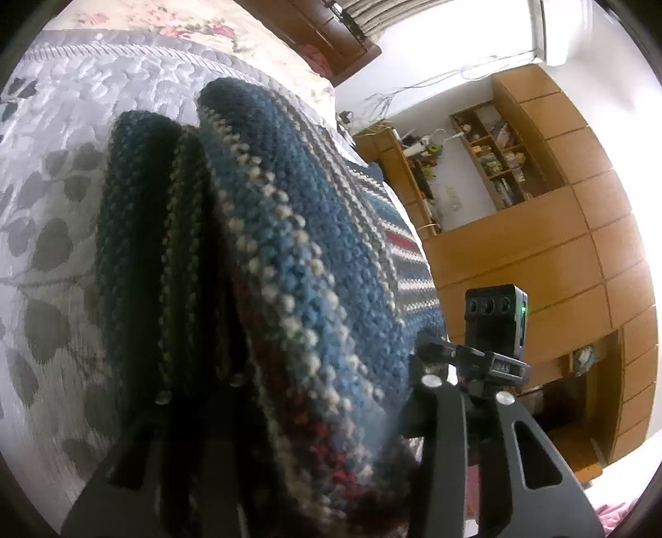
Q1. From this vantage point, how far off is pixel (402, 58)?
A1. 1336 millimeters

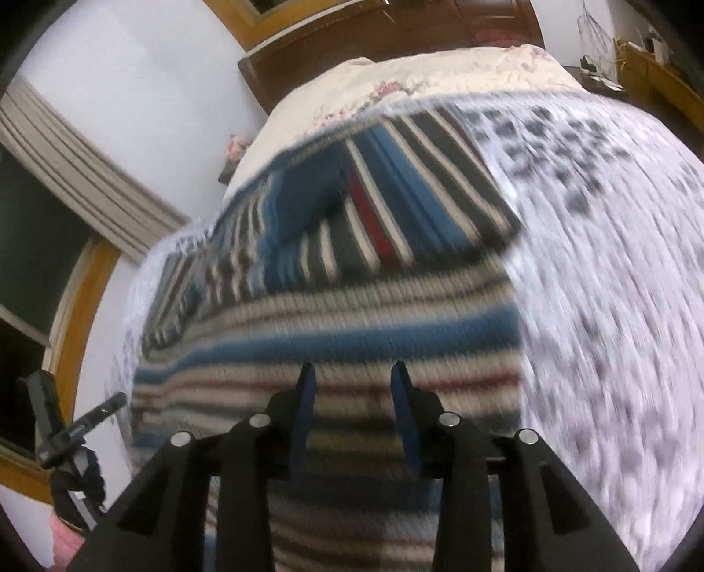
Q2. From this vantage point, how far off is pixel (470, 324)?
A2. 156 millimeters

